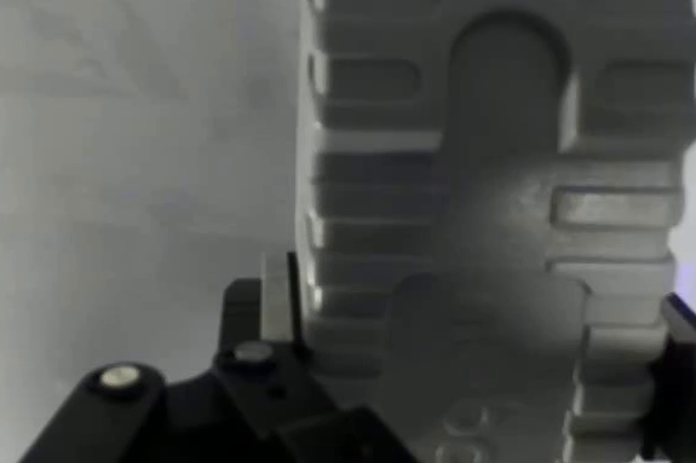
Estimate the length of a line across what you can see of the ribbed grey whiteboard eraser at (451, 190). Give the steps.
Real size ≈ 5.5 cm
Edges: (298, 186), (681, 197)
Size in pixels = √((681 − 298)² + (197 − 186)²) = 383 px
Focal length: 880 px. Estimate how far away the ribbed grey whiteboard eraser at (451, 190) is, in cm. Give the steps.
Depth = focal length × real size / size in pixels = 880 × 5.5 / 383 = 12.6 cm
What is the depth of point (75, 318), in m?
0.431
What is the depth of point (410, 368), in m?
0.137
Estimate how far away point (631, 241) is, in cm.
12.8
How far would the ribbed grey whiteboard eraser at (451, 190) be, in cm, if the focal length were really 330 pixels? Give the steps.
Depth = focal length × real size / size in pixels = 330 × 5.5 / 383 = 4.7 cm
